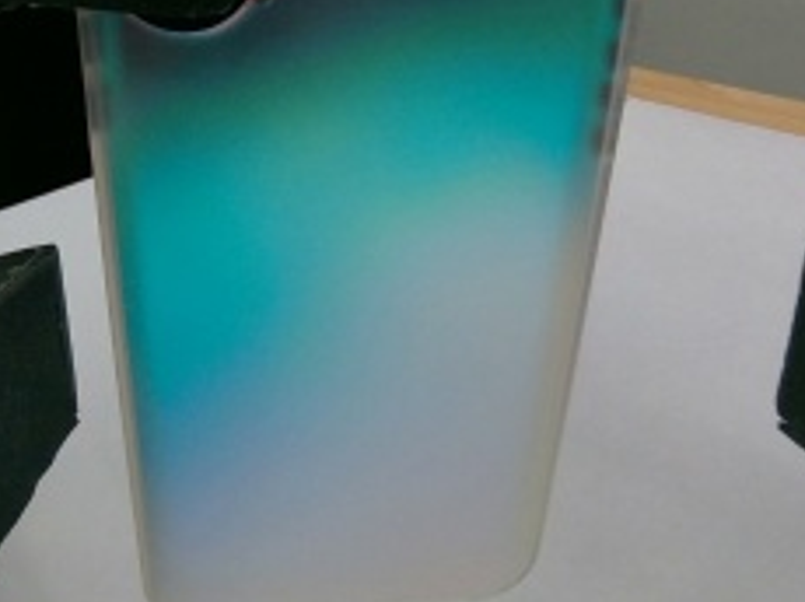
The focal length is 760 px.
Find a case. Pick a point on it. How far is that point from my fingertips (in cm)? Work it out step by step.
Where the fingertips would meet: pixel (418, 267), depth ≈ 11.2 cm
Case: pixel (355, 260), depth ≈ 9.2 cm
Forward = object depth − fingertip depth = 9.2 − 11.2 = -2.0 cm
Right of the fingertips ≈ -0.9 cm
Down from the fingertips ≈ -0.2 cm
Straight-line distance = √(forward² + right² + down²) = √((-2.0)² + (-0.9)² + (-0.2)²) = 2.2 cm
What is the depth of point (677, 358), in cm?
28.2
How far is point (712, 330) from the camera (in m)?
0.294
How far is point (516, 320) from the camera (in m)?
0.099
